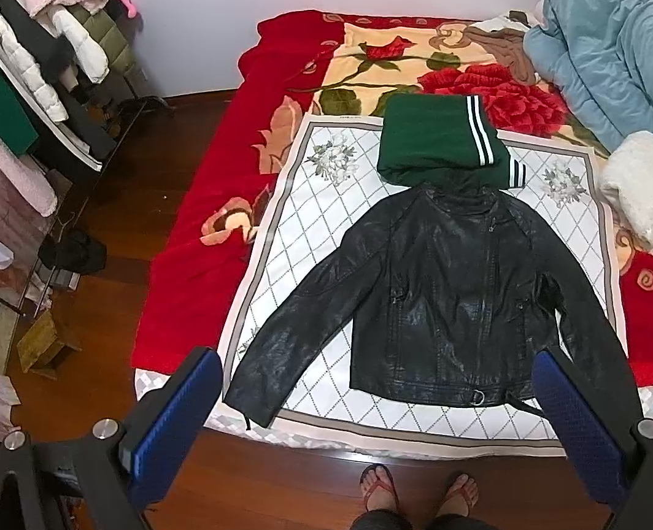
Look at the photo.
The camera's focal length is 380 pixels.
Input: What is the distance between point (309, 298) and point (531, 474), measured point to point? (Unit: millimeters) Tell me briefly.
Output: A string stretched from point (309, 298) to point (531, 474) would measure 853 mm.
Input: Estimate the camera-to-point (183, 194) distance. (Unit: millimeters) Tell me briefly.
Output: The distance from the camera to point (183, 194) is 1553 mm.
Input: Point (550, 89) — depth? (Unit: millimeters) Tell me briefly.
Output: Relative to the camera, point (550, 89) sits at a depth of 916 mm.
